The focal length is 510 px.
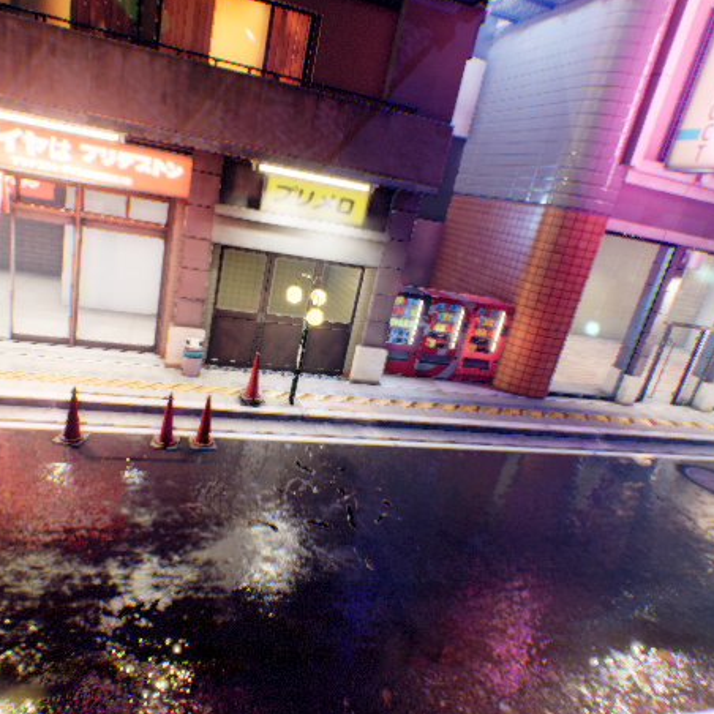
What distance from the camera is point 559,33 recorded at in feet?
39.9

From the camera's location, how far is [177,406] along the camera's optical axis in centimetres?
839

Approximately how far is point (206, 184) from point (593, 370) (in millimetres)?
13966

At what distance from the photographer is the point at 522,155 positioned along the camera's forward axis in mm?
13034

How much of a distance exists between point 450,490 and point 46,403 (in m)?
6.63

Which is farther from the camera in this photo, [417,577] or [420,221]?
[420,221]

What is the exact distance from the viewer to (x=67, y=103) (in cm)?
697

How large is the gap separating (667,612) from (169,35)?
37.7 feet

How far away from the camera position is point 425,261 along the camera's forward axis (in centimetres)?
1642

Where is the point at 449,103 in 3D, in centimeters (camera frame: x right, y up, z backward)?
(159, 450, -906)

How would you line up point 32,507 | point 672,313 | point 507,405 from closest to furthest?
point 32,507 < point 507,405 < point 672,313

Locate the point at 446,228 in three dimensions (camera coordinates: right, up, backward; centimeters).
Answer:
(269, 403, -1602)

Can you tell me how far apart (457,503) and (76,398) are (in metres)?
5.89

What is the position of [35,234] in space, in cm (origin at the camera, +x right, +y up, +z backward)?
(-928, 354, -1353)

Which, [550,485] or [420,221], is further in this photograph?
[420,221]

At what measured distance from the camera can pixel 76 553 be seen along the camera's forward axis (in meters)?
5.18

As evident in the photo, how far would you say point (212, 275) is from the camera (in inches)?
378

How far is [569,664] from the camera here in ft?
18.4

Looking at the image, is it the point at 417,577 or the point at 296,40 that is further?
the point at 296,40

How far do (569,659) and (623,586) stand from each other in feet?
6.25

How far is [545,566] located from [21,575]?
6.28 meters

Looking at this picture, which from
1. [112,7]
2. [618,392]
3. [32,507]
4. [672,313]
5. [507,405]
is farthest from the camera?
[672,313]

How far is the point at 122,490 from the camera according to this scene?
6319 millimetres
